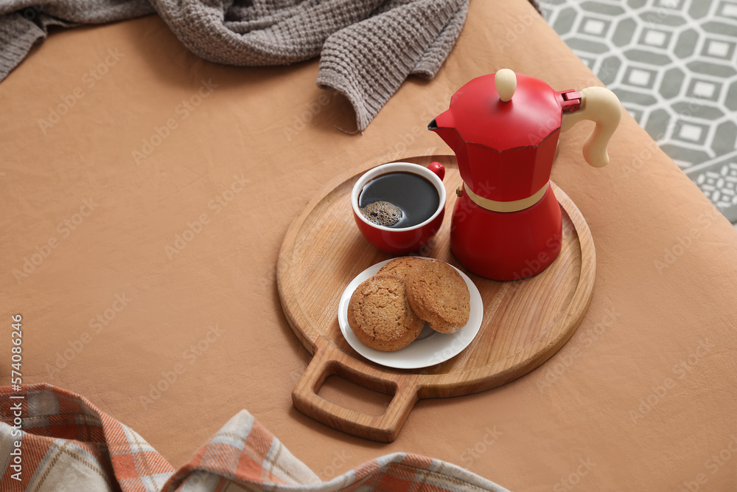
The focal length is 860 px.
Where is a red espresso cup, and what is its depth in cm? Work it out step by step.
Position in the image: (401, 234)
Opposite edges: (377, 247), (432, 162)
Apparent size = sqrt((432 - 377)**2 + (247 - 162)**2) = 101 px
Actual size ~ 9.5 cm
Depth = focal length * actual size / apparent size = 860 * 9.5 / 101 = 80.9 cm
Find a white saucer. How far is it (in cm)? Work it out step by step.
Position in the image: (426, 339)
Opposite edges: (339, 323), (473, 336)
Apparent size = sqrt((473 - 339)**2 + (336 - 323)**2) = 135 px
Actual size ~ 12.0 cm
Depth = focal length * actual size / apparent size = 860 * 12.0 / 135 = 76.4 cm
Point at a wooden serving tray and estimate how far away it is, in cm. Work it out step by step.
Position in the image: (472, 369)
Opposite edges: (284, 307), (587, 305)
Apparent size = sqrt((587 - 284)**2 + (307 - 305)**2) = 303 px
Actual size ~ 28.0 cm
Depth = focal length * actual size / apparent size = 860 * 28.0 / 303 = 79.5 cm
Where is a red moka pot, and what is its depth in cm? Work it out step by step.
Position in the image: (515, 167)
Opposite edges: (486, 276), (539, 79)
Apparent size = sqrt((539 - 486)**2 + (276 - 79)**2) = 204 px
Actual size ~ 17.3 cm
Depth = focal length * actual size / apparent size = 860 * 17.3 / 204 = 72.9 cm
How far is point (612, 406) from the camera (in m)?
0.758
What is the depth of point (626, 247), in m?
0.853
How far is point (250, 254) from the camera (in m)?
0.886
